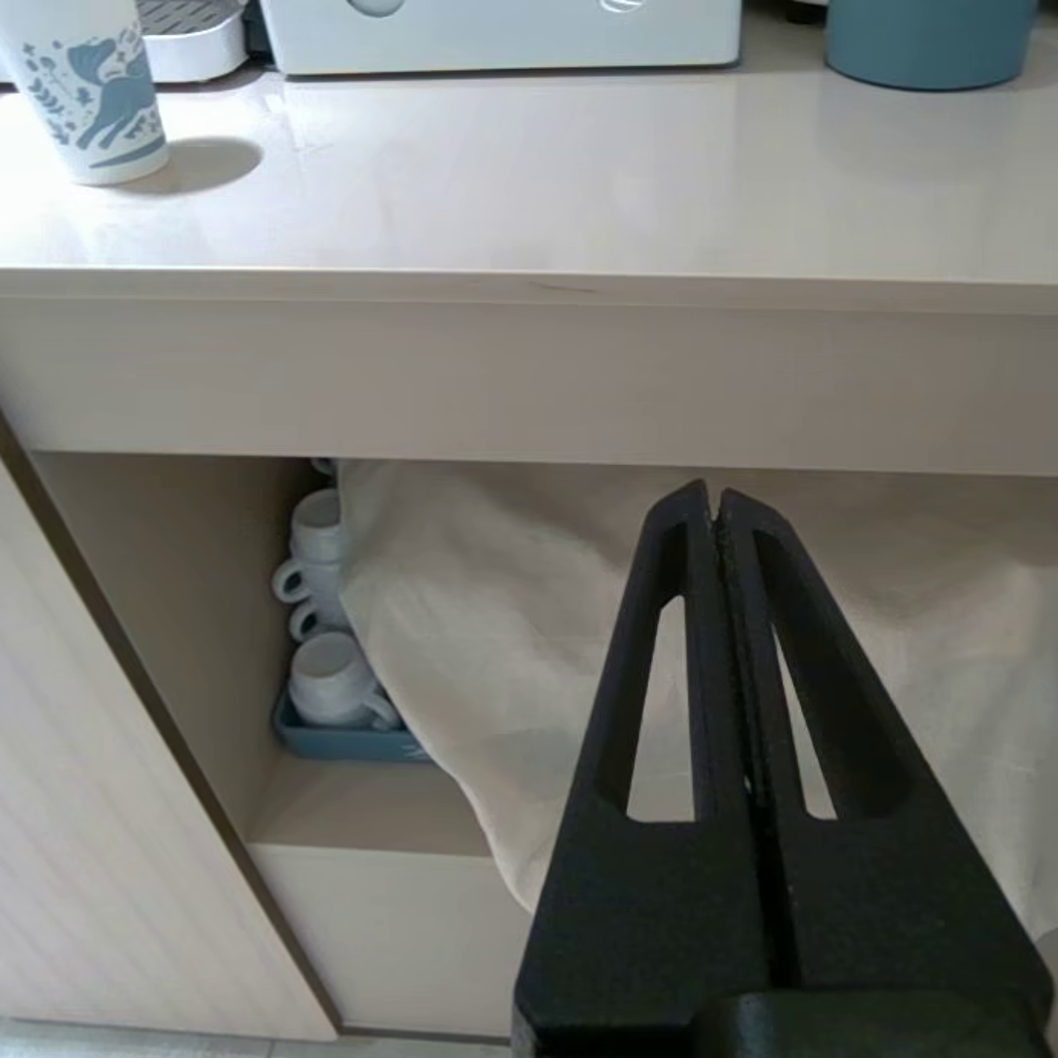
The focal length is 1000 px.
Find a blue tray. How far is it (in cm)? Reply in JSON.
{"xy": [317, 743], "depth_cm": 83.8}
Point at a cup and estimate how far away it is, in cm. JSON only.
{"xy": [58, 63], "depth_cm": 46.5}
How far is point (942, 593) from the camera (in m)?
0.70
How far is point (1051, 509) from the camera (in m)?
0.72
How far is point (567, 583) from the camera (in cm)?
76.3
